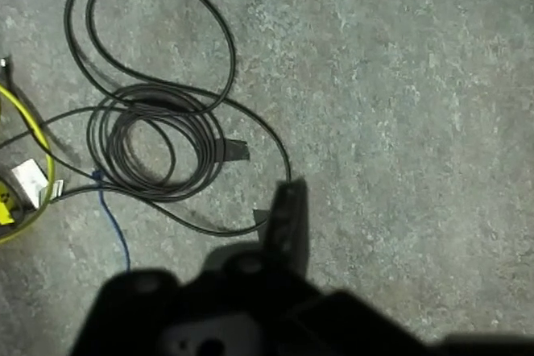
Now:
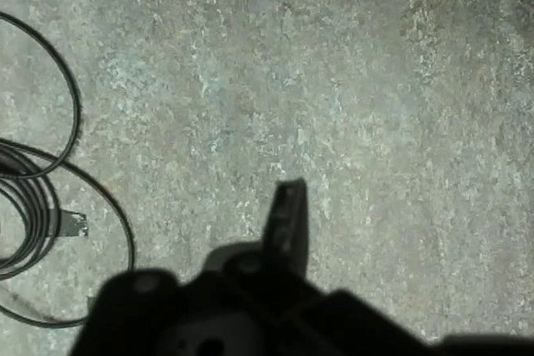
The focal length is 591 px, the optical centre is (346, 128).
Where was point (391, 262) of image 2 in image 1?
[516, 165]
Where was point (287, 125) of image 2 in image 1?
[420, 51]
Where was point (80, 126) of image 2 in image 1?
[236, 66]
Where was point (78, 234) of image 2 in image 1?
[241, 158]
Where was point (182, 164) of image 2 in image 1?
[327, 93]
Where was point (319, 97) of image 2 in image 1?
[448, 24]
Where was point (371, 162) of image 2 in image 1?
[497, 78]
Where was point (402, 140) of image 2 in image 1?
[525, 56]
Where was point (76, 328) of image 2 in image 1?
[245, 235]
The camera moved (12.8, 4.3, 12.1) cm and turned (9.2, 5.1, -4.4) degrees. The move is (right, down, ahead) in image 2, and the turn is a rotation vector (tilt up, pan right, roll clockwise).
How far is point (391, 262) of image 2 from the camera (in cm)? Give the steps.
In image 1: (516, 165)
Lens distortion: small
Corrected for the turn = (516, 165) rotated by (-9.2, -5.1, 4.4) degrees = (457, 271)
Parallax in x = 457 − 391 = 66 px
Pixels from centre = 457 − 346 = 111 px
Depth = (focal length × move right − pixels from centre × move ahead) / parallax = (591 × 12.8 − 111 × 12.1) / 66 = (7564.8 − 1343.1) / 66 = 6221.7 / 66 = 94.3 cm
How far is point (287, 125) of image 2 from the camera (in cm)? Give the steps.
In image 1: (420, 51)
Lens distortion: small
Corrected for the turn = (420, 51) rotated by (-9.2, -5.1, 4.4) degrees = (369, 150)
Parallax in x = 369 − 287 = 82 px
Pixels from centre = 369 − 346 = 23 px
Depth = (focal length × move right − pixels from centre × move ahead) / parallax = (591 × 12.8 − 23 × 12.1) / 82 = (7564.8 − 278.3) / 82 = 7286.5 / 82 = 88.9 cm
